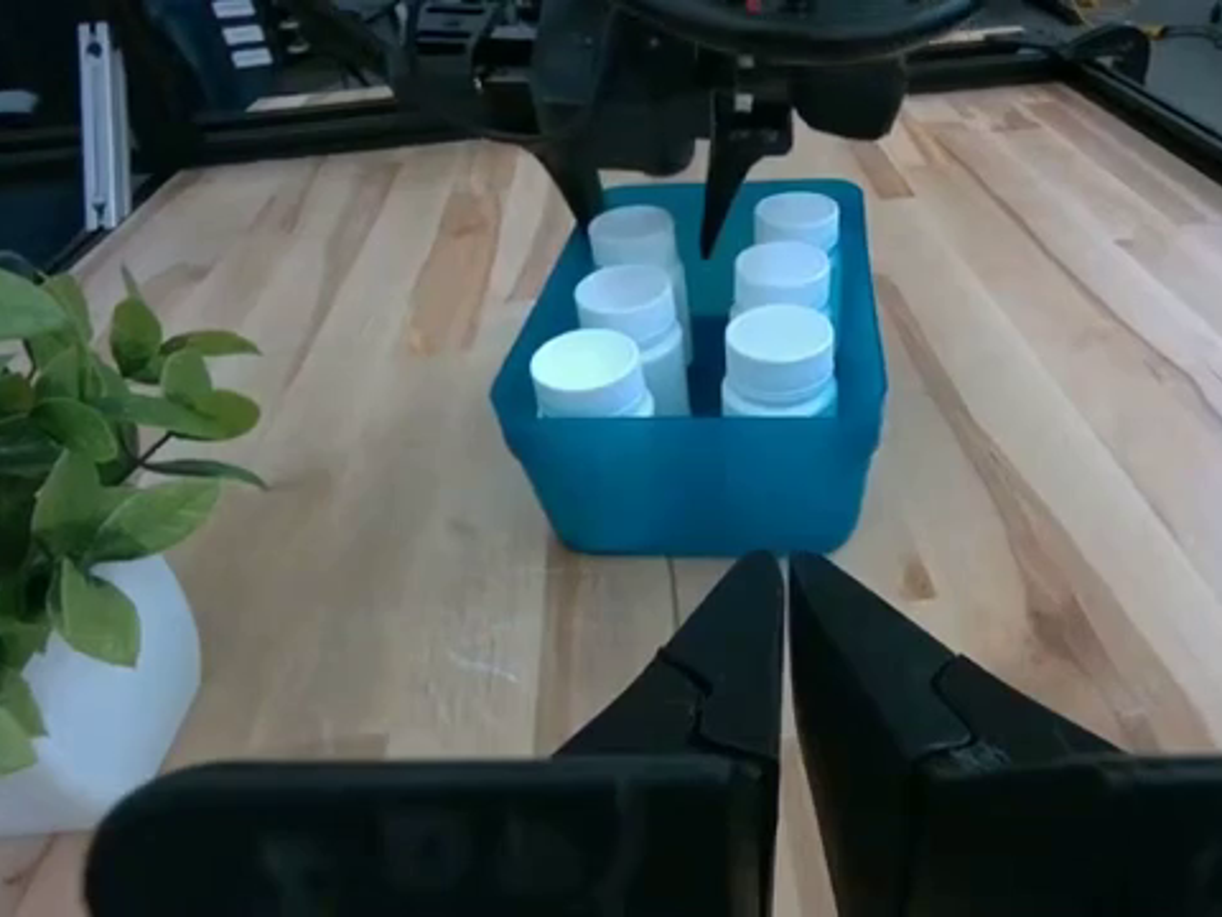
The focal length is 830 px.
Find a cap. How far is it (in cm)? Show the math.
Position in the image: (586, 360)
Edges: (530, 373), (640, 373)
Apparent size = 640 − 530 = 110 px
Real size ≈ 3.5 cm
Depth = focal length × real size ÷ apparent size = 830 × 3.5 ÷ 110 = 26.4 cm
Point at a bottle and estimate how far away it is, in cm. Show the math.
Position in the image: (780, 383)
Edges: (726, 360), (833, 360)
Apparent size = 833 − 726 = 107 px
Real size ≈ 3.4 cm
Depth = focal length × real size ÷ apparent size = 830 × 3.4 ÷ 107 = 26.4 cm
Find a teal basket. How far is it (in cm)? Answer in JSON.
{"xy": [706, 485], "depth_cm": 26.6}
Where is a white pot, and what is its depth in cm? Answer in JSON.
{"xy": [110, 709], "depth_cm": 21.7}
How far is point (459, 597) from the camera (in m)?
0.289
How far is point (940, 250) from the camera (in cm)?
46.8
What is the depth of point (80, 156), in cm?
64.7
